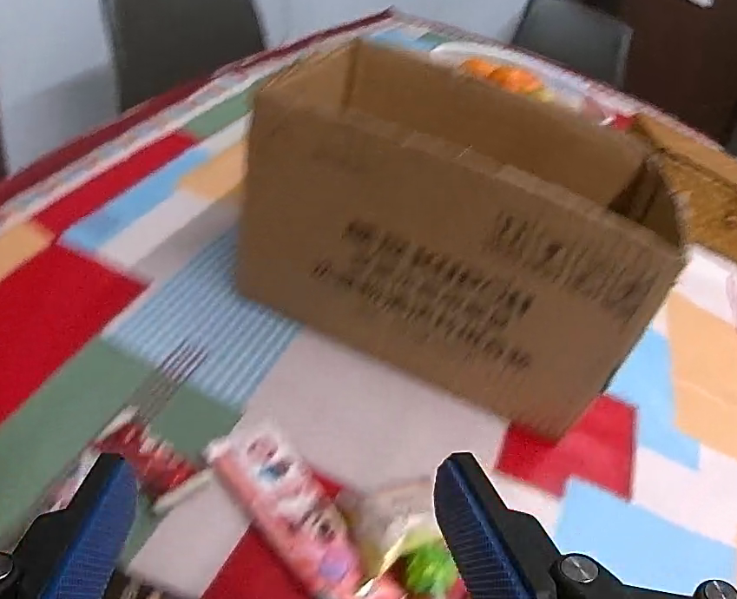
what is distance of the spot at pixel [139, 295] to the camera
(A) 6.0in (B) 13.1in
B
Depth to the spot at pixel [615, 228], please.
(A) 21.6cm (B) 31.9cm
A
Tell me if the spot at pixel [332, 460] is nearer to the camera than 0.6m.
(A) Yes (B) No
A
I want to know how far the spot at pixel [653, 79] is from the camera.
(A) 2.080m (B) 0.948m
A
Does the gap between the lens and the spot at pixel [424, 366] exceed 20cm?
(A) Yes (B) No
A
